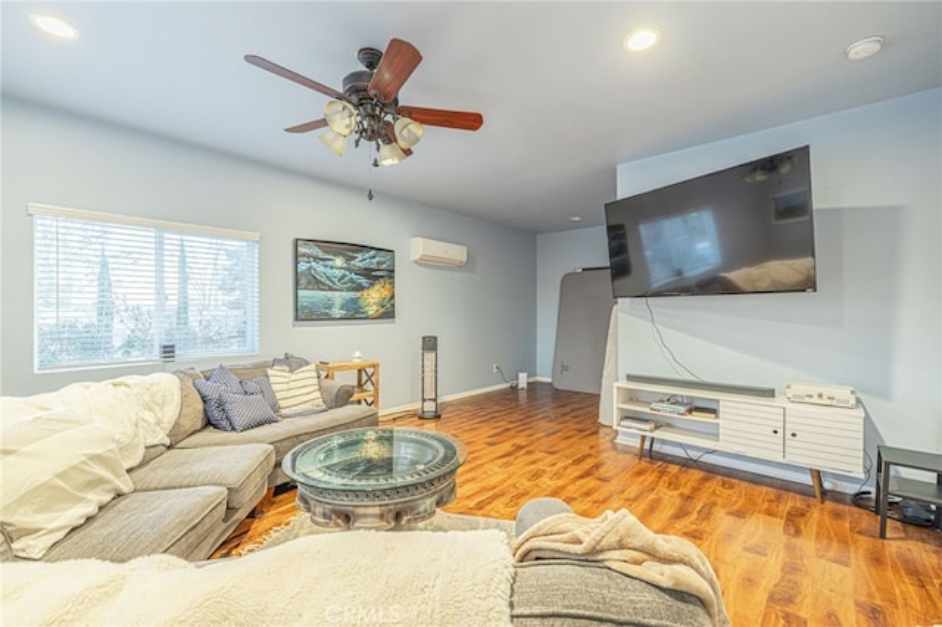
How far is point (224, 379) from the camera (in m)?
2.85
